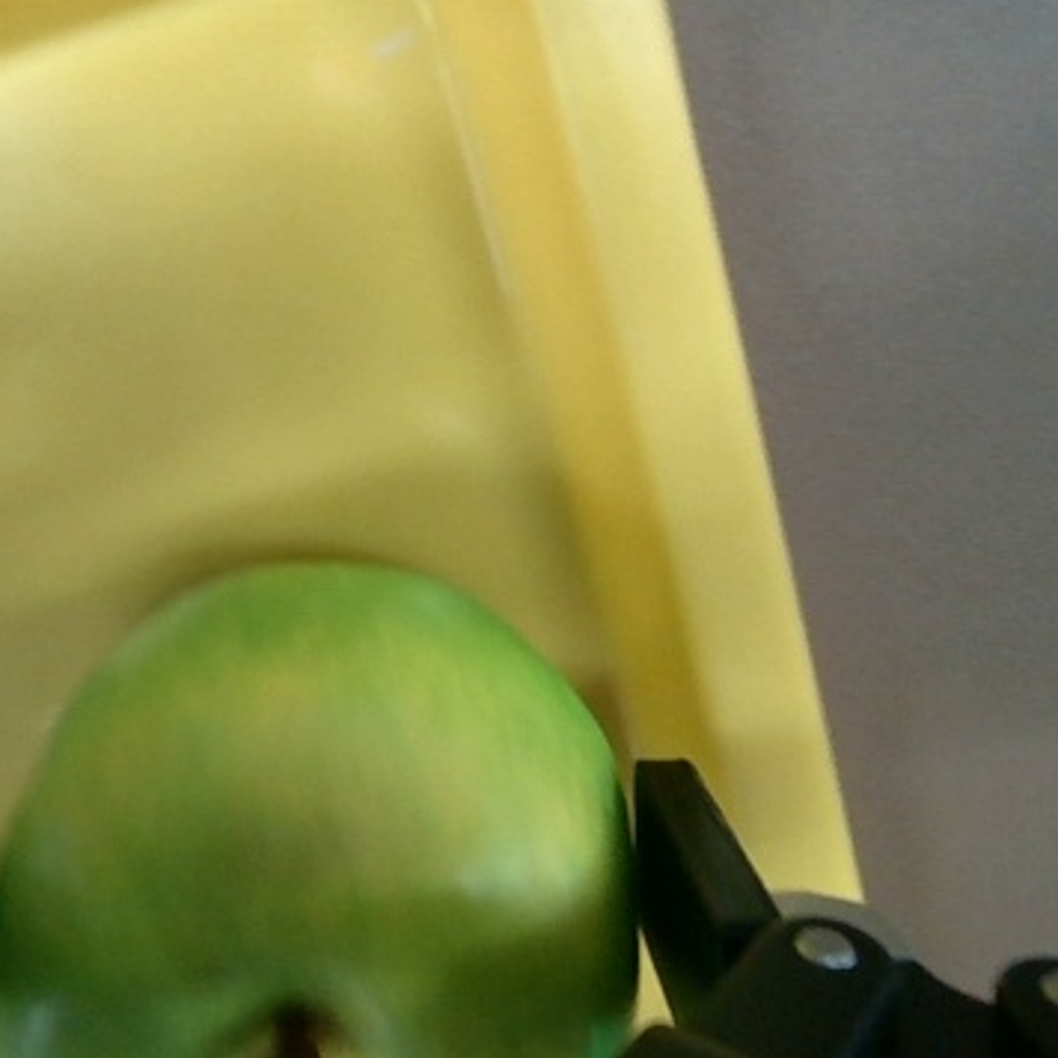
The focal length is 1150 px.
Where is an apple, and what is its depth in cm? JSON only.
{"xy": [310, 824], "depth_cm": 11.8}
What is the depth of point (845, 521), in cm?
17.0
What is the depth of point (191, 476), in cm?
16.6
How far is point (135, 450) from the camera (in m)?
0.165
